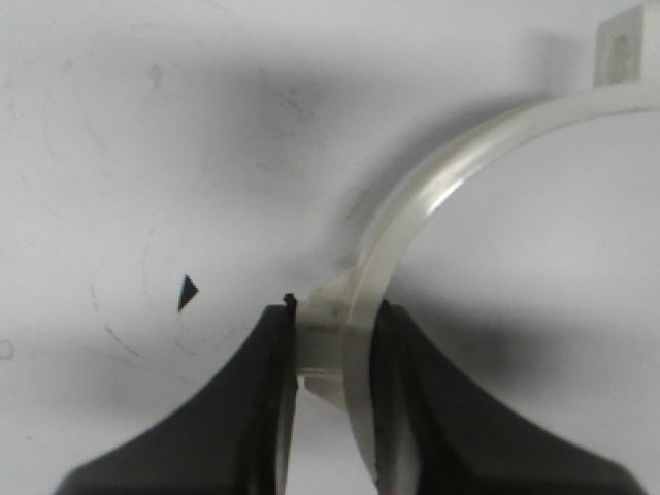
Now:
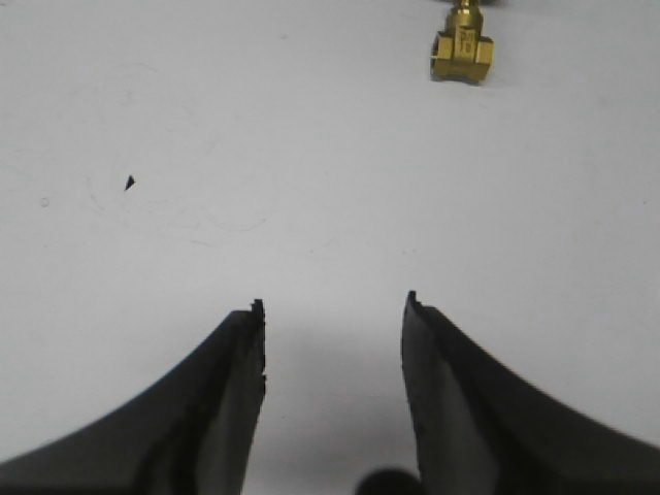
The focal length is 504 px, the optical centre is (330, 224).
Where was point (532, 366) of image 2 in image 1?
out of view
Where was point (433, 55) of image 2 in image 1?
out of view
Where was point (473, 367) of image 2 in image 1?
on the gripper
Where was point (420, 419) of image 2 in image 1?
on the gripper
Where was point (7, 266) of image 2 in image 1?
out of view
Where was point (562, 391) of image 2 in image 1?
out of view
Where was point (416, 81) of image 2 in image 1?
out of view
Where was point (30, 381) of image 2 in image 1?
out of view
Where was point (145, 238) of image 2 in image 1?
hidden
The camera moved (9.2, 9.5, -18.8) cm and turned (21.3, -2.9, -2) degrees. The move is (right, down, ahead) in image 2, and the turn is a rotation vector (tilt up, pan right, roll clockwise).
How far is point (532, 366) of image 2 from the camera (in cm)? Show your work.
Match in image 1: out of view, so can't triangulate
Estimated depth ≈ 29.5 cm
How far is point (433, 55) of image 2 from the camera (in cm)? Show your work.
Match in image 1: out of view, so can't triangulate
Estimated depth ≈ 33.0 cm
